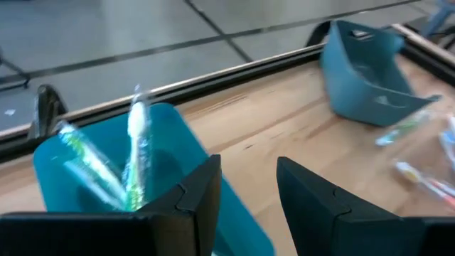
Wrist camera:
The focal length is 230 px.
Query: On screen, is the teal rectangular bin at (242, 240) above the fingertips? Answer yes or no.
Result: No
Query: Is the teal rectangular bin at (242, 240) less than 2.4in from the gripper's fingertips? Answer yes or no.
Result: No
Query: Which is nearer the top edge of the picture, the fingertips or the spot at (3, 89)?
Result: The spot at (3, 89)
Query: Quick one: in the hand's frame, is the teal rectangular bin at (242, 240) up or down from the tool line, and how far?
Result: 4.3in down
